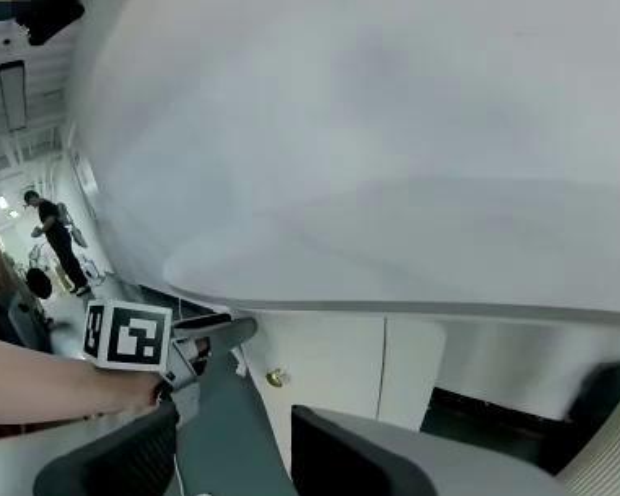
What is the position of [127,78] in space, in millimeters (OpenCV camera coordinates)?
(-983, -1081, 1080)

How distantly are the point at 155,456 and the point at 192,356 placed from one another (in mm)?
175

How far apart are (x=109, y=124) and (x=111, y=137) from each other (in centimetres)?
10.2

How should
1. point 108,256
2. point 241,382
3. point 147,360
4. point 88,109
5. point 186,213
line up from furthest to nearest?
1. point 108,256
2. point 88,109
3. point 186,213
4. point 241,382
5. point 147,360

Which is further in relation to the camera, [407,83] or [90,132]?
[90,132]

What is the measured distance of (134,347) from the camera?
0.553ft

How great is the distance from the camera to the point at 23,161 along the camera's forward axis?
6.357 feet

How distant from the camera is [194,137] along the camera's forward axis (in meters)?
1.013

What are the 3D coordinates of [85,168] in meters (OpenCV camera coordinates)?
(-2.405, -1.029, 1.977)

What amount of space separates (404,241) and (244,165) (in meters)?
0.800

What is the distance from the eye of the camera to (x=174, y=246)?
147.1 cm

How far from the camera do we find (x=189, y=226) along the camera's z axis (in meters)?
1.296

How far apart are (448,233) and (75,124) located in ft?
10.512

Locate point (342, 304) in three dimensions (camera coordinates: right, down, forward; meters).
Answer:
(0.026, 0.043, 0.192)

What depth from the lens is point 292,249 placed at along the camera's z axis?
1.052 ft

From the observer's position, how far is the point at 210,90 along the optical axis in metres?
0.867

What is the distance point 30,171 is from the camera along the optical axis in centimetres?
226.0

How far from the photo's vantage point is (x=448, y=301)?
0.550 ft

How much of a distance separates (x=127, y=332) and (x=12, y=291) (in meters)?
2.161

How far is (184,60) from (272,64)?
476mm

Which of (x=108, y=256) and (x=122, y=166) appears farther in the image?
(x=108, y=256)

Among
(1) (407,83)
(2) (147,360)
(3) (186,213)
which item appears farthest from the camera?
(3) (186,213)

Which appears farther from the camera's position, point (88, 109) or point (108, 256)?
point (108, 256)
